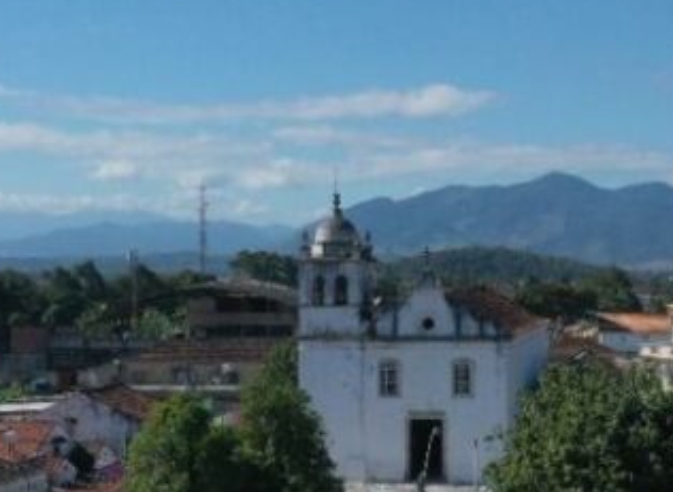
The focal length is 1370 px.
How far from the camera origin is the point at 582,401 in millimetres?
28864

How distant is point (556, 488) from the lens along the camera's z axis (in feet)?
89.8

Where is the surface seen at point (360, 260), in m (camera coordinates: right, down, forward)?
(0.98, 0.62, 54.56)

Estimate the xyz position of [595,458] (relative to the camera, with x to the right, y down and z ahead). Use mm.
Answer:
(5194, 4276, 27237)

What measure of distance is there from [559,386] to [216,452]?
8200 millimetres

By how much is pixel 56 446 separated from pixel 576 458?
897 inches

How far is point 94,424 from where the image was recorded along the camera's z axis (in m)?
51.1

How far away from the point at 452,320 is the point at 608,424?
25.8 meters

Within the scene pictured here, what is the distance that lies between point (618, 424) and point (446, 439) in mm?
26104

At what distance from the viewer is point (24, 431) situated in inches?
1753

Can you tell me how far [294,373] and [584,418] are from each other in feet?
105

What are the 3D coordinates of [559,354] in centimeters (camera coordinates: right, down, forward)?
(1117, 546, 6843)

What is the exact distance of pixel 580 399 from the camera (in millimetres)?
28992

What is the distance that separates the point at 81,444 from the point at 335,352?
429 inches

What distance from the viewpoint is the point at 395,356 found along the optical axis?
5357 cm

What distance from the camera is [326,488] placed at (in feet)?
117

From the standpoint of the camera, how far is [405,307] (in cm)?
5365

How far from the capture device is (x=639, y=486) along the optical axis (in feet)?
89.5
